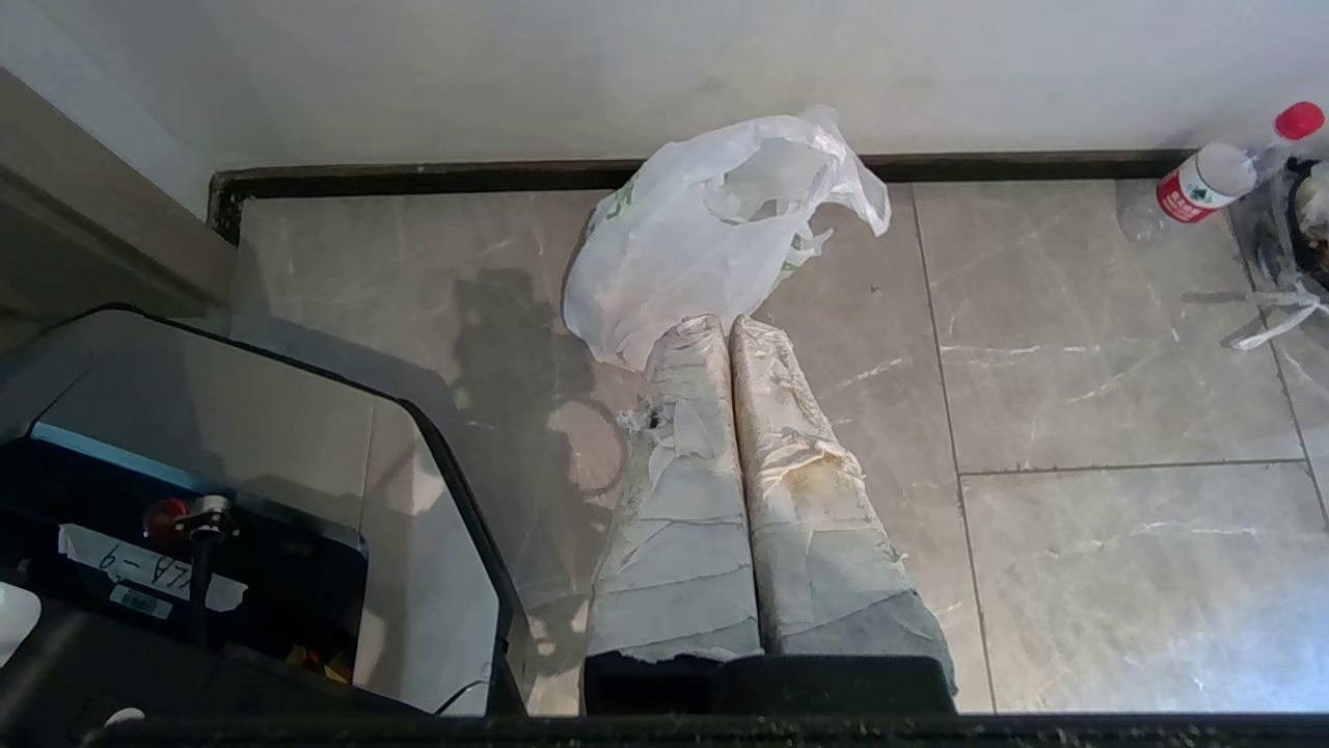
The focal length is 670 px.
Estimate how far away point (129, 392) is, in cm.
47.5
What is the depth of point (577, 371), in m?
0.760
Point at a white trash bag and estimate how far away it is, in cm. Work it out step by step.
Pixel: (699, 235)
Edges: (660, 150), (757, 306)
Span in pixels = sqrt((757 - 660)**2 + (306 - 150)**2) = 184 px
True span ~ 15.6 cm
Depth = focal length * true span / span in pixels = 670 * 15.6 / 184 = 56.8 cm
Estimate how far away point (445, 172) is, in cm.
78.9
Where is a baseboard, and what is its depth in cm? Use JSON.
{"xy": [1026, 164], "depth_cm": 83.0}
